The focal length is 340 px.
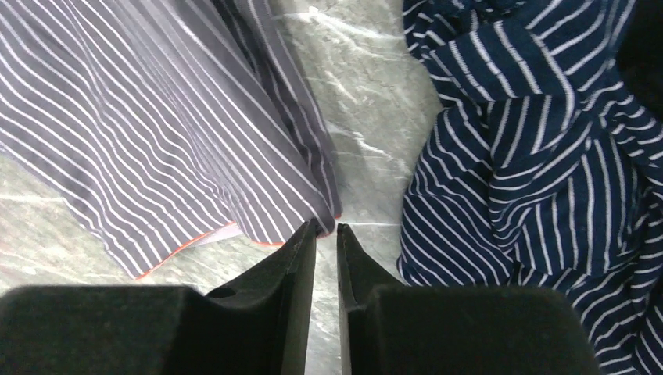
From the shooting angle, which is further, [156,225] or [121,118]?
[156,225]

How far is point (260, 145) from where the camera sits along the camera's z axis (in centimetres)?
13.3

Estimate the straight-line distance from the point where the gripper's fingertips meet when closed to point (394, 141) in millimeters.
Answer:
51

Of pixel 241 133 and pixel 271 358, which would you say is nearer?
pixel 271 358

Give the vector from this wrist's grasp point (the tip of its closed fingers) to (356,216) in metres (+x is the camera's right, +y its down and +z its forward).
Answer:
(0.016, -0.002, 0.039)

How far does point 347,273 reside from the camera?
0.087 m

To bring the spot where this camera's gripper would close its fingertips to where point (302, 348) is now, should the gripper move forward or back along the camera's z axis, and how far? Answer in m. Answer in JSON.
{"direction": "back", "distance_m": 0.041}

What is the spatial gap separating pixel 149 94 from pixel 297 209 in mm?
82

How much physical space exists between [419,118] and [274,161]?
66 millimetres

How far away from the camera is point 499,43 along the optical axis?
8.9 cm

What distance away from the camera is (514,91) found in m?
0.098

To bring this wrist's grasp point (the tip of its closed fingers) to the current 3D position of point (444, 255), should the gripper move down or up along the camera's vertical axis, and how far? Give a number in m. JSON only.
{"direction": "down", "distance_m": 0.019}

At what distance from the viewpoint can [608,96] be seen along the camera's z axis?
4.37 inches

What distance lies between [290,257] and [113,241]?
14.4 centimetres

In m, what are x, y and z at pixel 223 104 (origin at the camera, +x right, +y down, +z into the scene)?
(-0.043, -0.031, 0.127)

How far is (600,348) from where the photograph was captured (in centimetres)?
18.0

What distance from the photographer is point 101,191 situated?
17.6 centimetres

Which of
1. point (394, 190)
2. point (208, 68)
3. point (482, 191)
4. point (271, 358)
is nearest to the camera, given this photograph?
point (271, 358)

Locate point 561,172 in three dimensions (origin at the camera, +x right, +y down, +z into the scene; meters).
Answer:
(0.085, -0.005, 0.128)

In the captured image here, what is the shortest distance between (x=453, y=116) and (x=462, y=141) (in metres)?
0.013

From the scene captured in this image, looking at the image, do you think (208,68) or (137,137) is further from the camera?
(137,137)

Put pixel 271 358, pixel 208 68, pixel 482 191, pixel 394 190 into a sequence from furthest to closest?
1. pixel 394 190
2. pixel 482 191
3. pixel 208 68
4. pixel 271 358

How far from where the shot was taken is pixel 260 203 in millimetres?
144

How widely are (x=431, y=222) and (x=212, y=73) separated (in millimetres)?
122

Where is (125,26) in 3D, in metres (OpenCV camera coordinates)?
(-0.083, -0.062, 0.131)

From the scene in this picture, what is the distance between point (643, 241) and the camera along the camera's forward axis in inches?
5.83

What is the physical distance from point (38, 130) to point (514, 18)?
0.200m
